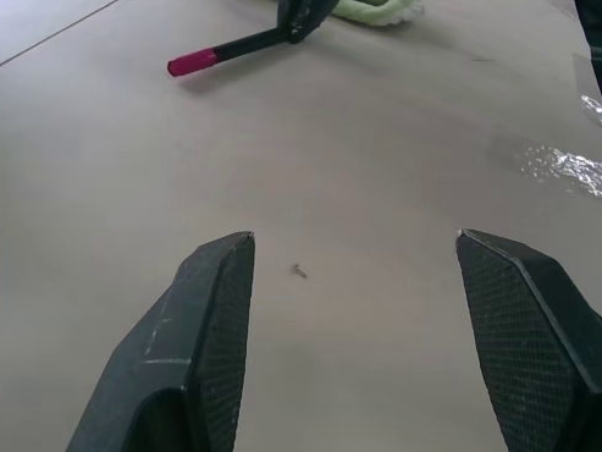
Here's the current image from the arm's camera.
how about the point at (569,78), is it farther than 90 cm from the camera
[A] No
[B] Yes
Answer: [A] No
Less than 20 cm between the lens and the point at (496,404)?
[A] No
[B] Yes
Answer: [B] Yes
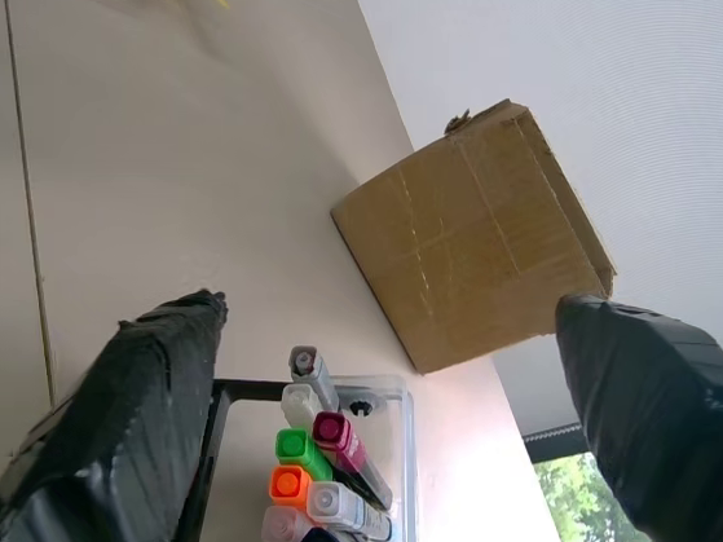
how about the point at (587,395), is it farther than 4 cm from the camera
[A] No
[B] Yes
Answer: [B] Yes
Less than 20 cm between the lens and the point at (452,329)?
[A] No
[B] Yes
Answer: [A] No
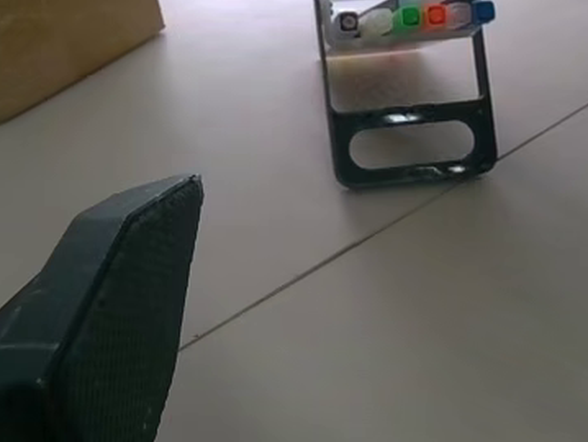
how about the point at (59,53), is it farther than 20 cm from the camera
[A] Yes
[B] No
Answer: [A] Yes
Less than 20 cm between the lens and the point at (69,25)?
[A] Yes
[B] No
Answer: [B] No
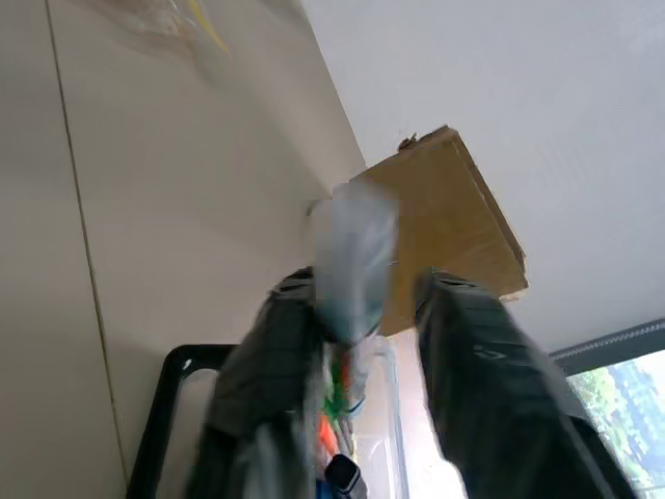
how about the point at (103,353), is it farther than 6.5 cm from the camera
[A] Yes
[B] No
Answer: [A] Yes
Less than 100 cm between the lens and the point at (316,26)?
[A] Yes
[B] No
Answer: [A] Yes
